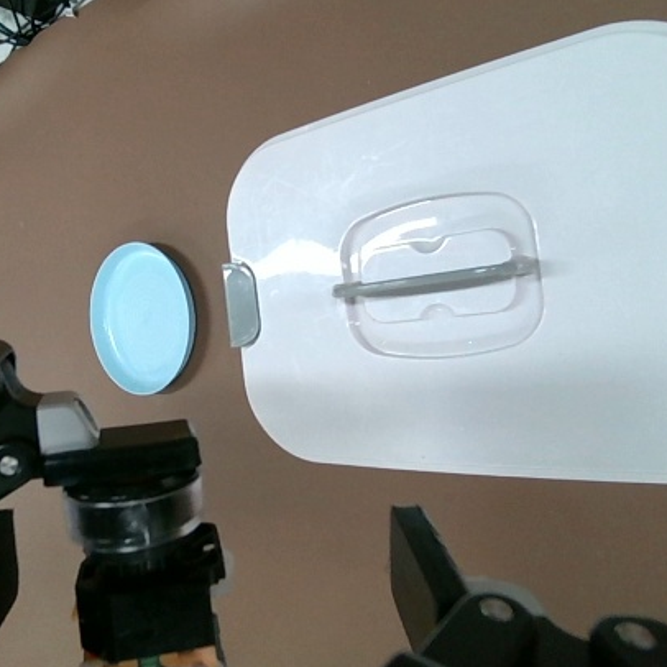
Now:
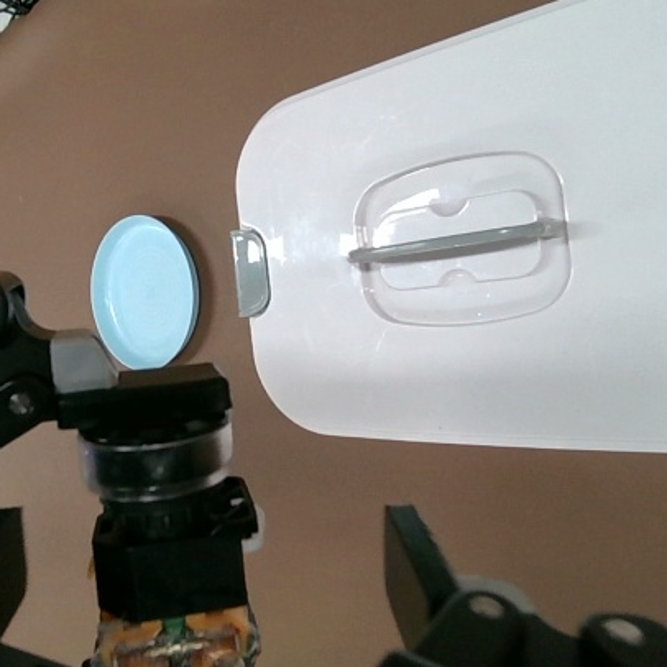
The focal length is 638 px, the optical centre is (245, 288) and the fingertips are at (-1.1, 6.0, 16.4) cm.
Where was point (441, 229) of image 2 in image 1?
[421, 265]
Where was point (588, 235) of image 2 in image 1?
[560, 273]
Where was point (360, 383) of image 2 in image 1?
[346, 413]
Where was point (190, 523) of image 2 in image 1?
[163, 570]
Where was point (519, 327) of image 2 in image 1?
[497, 360]
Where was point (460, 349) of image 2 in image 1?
[441, 380]
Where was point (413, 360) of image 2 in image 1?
[396, 391]
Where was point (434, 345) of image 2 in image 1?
[416, 377]
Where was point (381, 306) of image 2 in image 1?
[366, 338]
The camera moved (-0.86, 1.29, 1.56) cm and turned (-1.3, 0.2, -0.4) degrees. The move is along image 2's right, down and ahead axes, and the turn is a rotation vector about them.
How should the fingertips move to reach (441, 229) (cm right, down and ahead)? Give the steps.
In image 1: (421, 265)
Lens distortion: small
With the camera's turn undone = (421, 265) rotated by (1.3, -0.2, 0.4) degrees = (419, 252)
Disparity in y = 252 - 229 = 23 px
Pixels from centre = 252 - 288 = -36 px
Depth = (focal length × move down - pixels from centre × move ahead) / disparity = (638 × 1.29 - (-36) × 1.56) / 23 = (823.02 - (-56.16)) / 23 = 879.18 / 23 = 38.2 cm
Right of the camera = (x - centre x) × depth / focal length = (441 - 245) × 38.2 / 638 = 11.7 cm
Down from the camera = (y - centre y) × depth / focal length = (229 - 288) × 38.2 / 638 = -3.5 cm
Offset = (right, down, depth) - fingertips = (11.7, -3.5, 38.2) - (-1.1, 6.0, 16.4) = (12.8, -9.5, 21.8) cm
Would closing now pinch that exact spot? no
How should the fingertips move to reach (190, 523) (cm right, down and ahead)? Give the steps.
In image 1: (163, 570)
Lens distortion: small
With the camera's turn undone = (163, 570) rotated by (1.3, -0.2, 0.4) degrees = (160, 552)
Disparity in x = 160 - 190 = -30 px
Pixels from centre = 160 - 245 = -85 px
Depth = (focal length × move right - pixels from centre × move ahead) / disparity = (638 × (-0.86) - (-85) × 1.56) / (-30) = (-548.68 - (-132.6)) / (-30) = -416.08 / (-30) = 13.9 cm
Right of the camera = (x - centre x) × depth / focal length = (190 - 245) × 13.9 / 638 = -1.2 cm
Down from the camera = (y - centre y) × depth / focal length = (523 - 288) × 13.9 / 638 = 5.1 cm
Offset = (right, down, depth) - fingertips = (-1.2, 5.1, 13.9) - (-1.1, 6.0, 16.4) = (-0.1, -0.9, -2.5) cm
Would closing now pinch that exact spot? maybe
